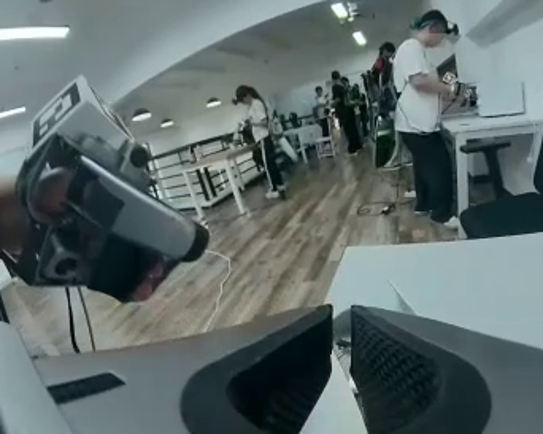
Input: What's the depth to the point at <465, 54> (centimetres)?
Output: ~138.3 cm
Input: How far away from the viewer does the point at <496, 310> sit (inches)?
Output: ~6.4 in
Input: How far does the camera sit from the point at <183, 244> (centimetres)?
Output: ~14.4 cm
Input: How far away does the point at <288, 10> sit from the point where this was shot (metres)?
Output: ~2.017 m
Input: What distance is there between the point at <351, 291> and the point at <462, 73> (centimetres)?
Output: ~252.4 cm
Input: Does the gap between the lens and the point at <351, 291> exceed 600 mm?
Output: No
